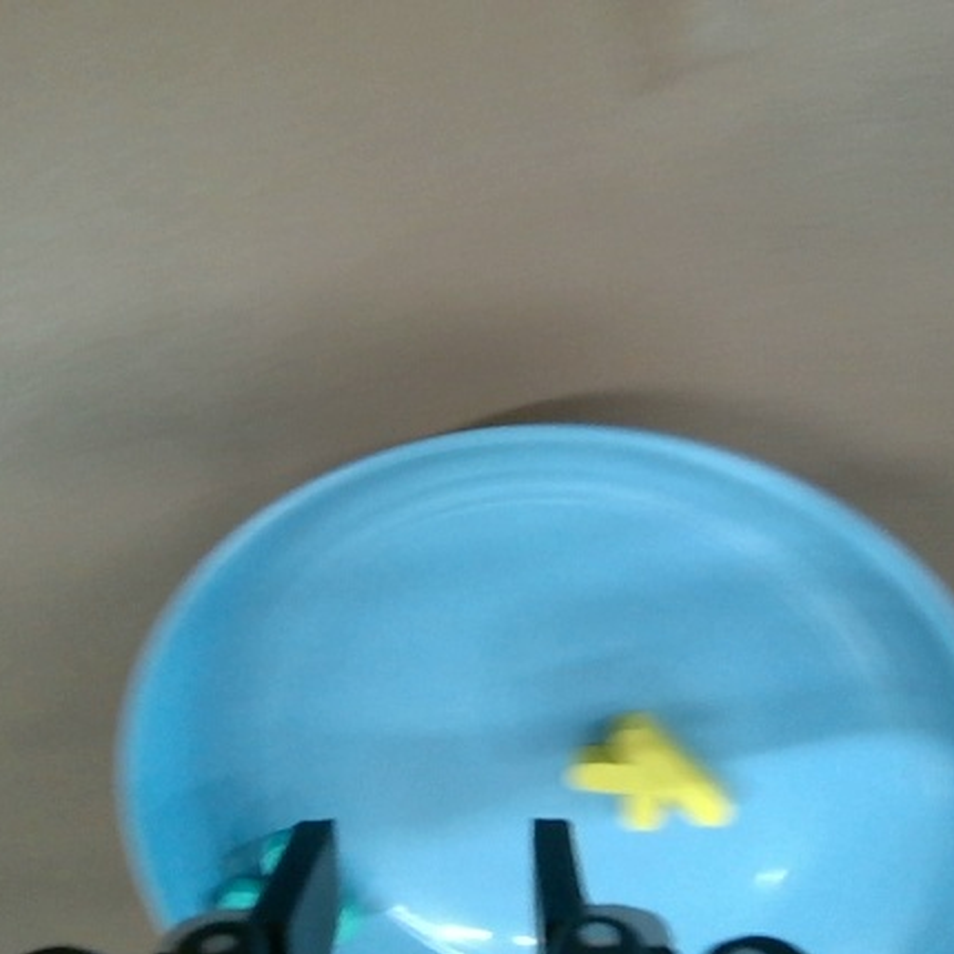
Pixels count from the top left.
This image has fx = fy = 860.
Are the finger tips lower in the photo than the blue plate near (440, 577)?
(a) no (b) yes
b
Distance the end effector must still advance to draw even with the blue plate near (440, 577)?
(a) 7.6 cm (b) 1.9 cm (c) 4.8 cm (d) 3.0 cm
d
